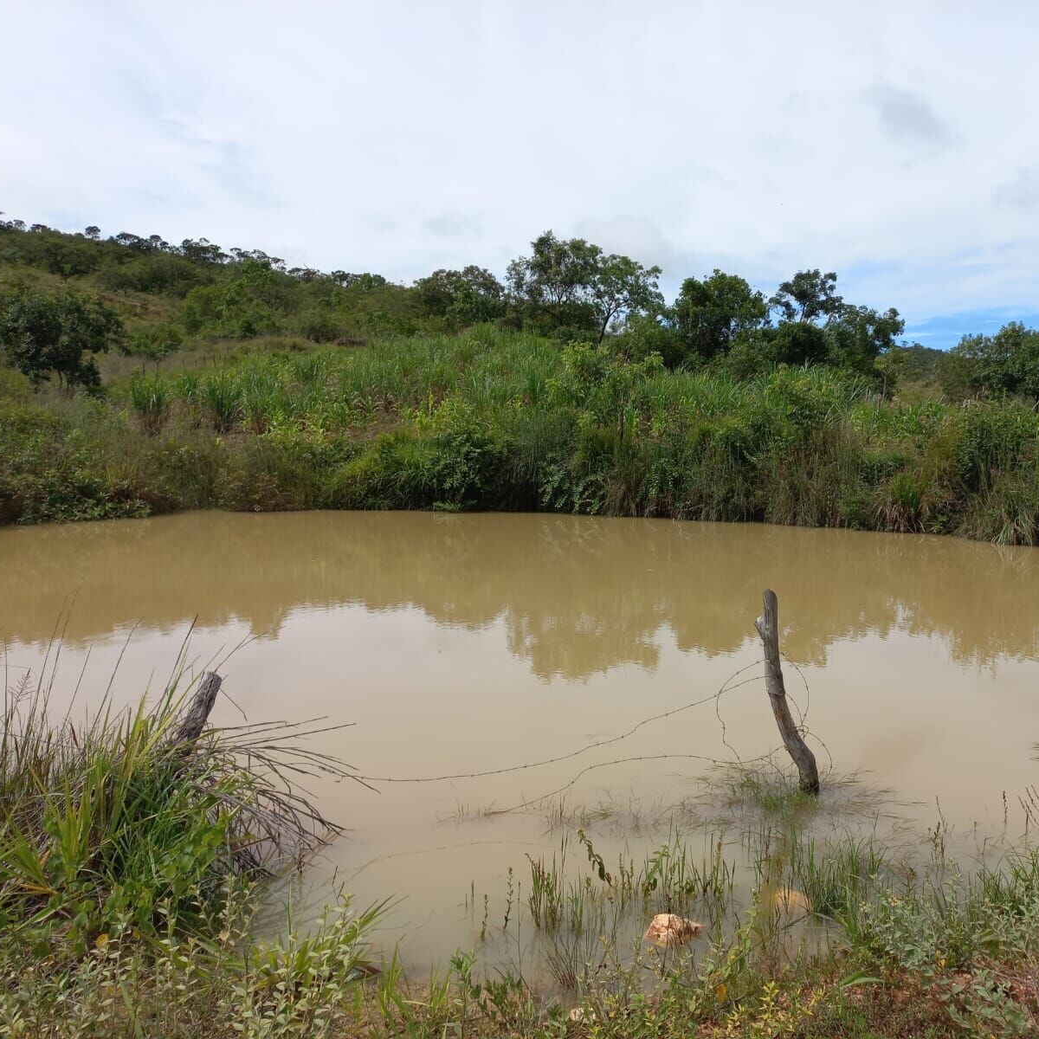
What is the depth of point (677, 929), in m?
3.146
